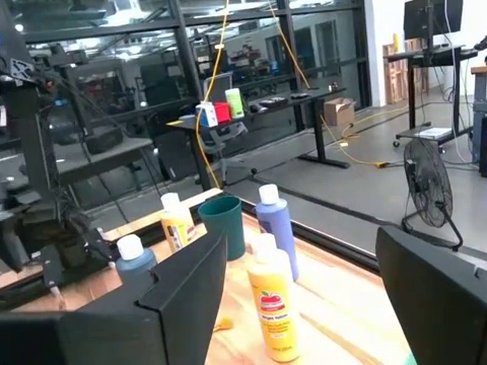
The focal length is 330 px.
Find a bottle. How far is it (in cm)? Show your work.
Position in the image: (268, 265)
Edges: (255, 301), (289, 294)
Apparent size = sqrt((289 - 255)^2 + (301 - 294)^2) = 35 px
Physical size: about 4.0 cm
Depth = focal length * physical size / apparent size = 330 * 4.0 / 35 = 37.7 cm
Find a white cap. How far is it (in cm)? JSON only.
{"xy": [129, 243], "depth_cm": 42.0}
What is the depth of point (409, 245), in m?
0.09
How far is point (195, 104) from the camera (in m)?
3.98
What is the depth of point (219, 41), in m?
4.11
